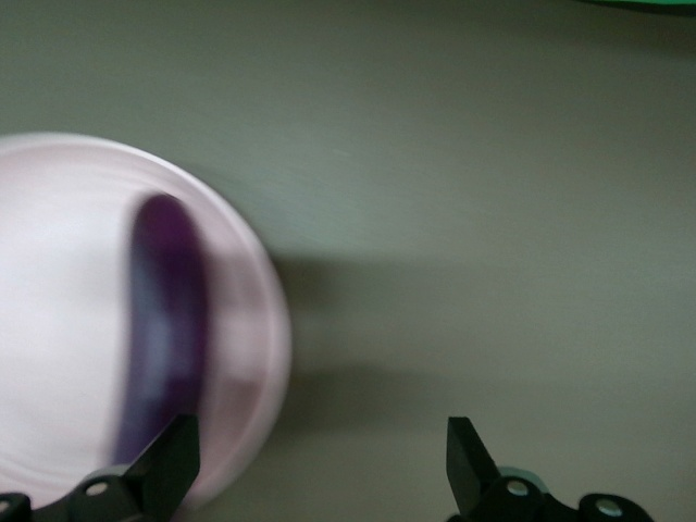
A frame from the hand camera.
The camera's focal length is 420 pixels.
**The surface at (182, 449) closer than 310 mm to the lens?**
yep

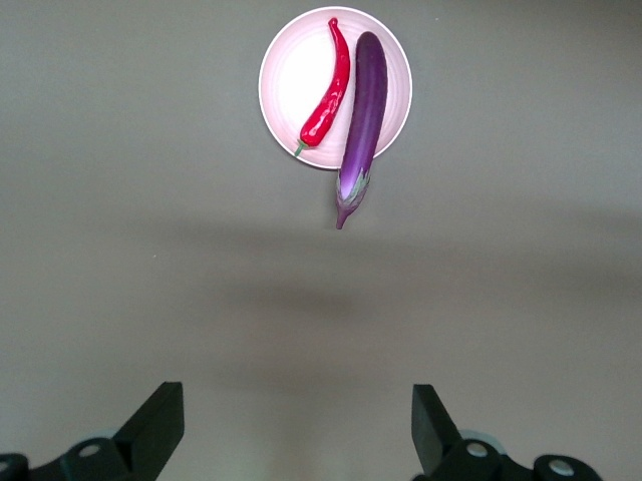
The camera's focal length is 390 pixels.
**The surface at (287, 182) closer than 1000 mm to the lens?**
yep

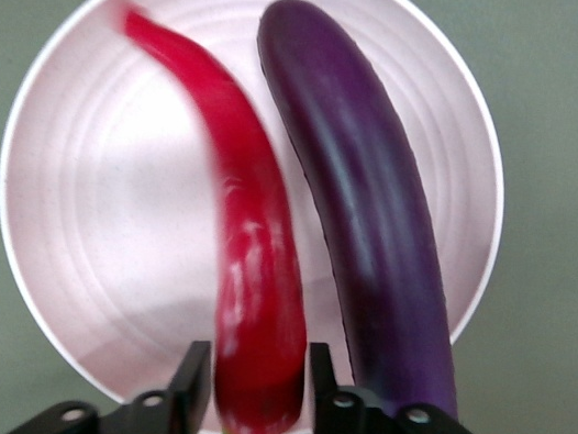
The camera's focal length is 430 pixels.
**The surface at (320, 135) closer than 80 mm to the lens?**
nope

